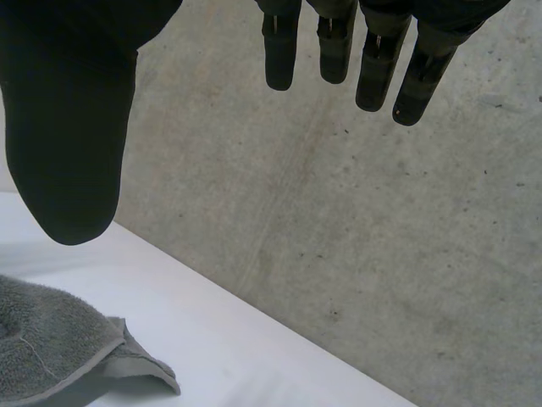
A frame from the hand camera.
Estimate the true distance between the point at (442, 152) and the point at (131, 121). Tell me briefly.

About 74.4 cm.

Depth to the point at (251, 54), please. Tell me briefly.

76.9 cm from the camera.

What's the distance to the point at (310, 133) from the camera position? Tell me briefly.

About 71.5 cm.

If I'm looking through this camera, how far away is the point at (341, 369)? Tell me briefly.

The point at (341, 369) sits about 63.4 cm away.

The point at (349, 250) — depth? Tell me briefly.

Close to 67.7 cm.

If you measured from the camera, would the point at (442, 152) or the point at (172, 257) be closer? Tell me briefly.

I'd say the point at (442, 152).

